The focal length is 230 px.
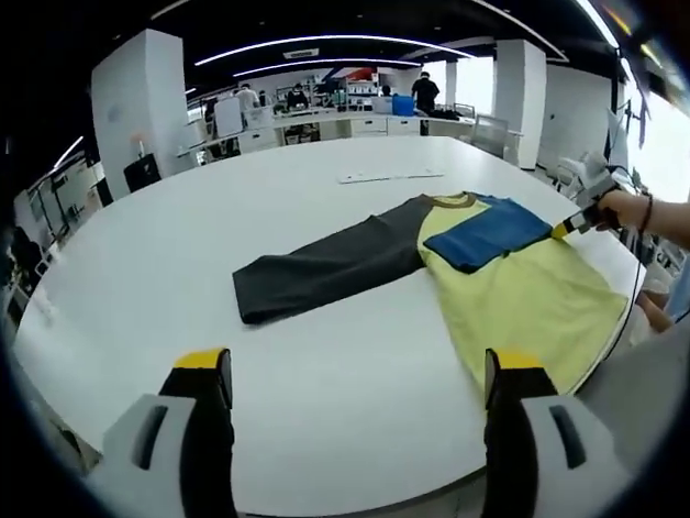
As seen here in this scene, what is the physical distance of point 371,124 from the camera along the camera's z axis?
83.29 inches

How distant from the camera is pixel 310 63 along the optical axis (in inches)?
171.65

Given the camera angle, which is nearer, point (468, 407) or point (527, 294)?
point (468, 407)

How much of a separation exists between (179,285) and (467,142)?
10.539 ft

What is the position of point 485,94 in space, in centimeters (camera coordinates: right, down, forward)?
(295.7, -354.0, 334.4)

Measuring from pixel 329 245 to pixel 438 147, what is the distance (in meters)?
0.791

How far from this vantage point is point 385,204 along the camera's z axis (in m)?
0.456

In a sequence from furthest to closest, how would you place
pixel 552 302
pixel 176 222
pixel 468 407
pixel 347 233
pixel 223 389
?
pixel 176 222
pixel 347 233
pixel 552 302
pixel 468 407
pixel 223 389

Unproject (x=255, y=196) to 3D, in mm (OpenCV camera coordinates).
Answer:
(-229, -158, 546)

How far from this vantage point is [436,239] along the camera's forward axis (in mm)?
323

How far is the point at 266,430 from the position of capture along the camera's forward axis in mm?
153

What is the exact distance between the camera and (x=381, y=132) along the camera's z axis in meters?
2.172

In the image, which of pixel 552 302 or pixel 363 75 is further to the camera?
pixel 363 75

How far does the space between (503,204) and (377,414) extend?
48.4 cm

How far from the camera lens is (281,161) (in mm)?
776

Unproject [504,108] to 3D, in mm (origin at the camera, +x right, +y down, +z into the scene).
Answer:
(2842, -2714, 2761)

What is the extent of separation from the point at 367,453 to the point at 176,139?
10.198 ft

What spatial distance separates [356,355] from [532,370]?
0.559 ft

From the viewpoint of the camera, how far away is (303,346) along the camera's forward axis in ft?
0.738

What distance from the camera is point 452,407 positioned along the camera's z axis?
0.517 feet

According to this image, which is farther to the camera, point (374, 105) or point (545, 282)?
point (374, 105)

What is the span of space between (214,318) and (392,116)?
2562 mm

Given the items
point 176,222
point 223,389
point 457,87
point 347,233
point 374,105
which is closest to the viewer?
point 223,389
